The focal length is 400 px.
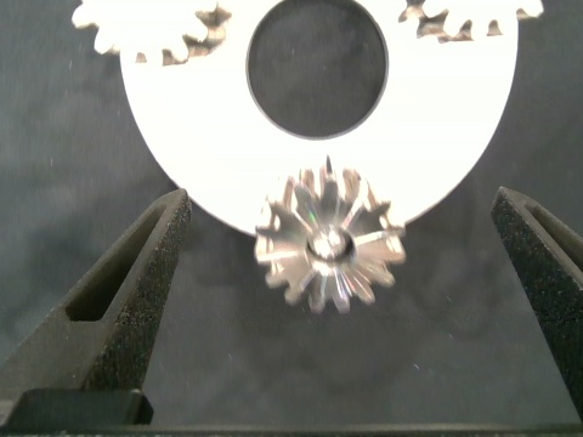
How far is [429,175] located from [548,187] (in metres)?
0.057

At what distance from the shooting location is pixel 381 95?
5.73 inches

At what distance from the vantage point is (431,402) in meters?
0.216

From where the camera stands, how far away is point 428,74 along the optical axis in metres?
0.141

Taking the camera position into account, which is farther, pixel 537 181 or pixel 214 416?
pixel 214 416

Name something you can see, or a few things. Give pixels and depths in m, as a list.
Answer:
- silver flared-tooth larger gear [330, 249]: 0.114 m

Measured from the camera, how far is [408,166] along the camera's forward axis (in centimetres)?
15.4

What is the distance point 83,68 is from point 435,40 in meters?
0.132

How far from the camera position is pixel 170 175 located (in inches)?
6.29

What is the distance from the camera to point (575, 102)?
15.1 cm

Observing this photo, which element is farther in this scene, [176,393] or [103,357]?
[176,393]

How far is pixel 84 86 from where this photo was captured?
15.6 centimetres

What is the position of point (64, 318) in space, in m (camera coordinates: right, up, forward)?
(-0.044, -0.019, 0.078)

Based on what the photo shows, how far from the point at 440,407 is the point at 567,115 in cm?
16.3

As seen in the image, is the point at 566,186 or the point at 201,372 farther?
the point at 201,372

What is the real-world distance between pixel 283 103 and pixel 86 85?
0.077 m

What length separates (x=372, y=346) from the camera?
20.2cm

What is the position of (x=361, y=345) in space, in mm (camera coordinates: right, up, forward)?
(36, -65, 201)
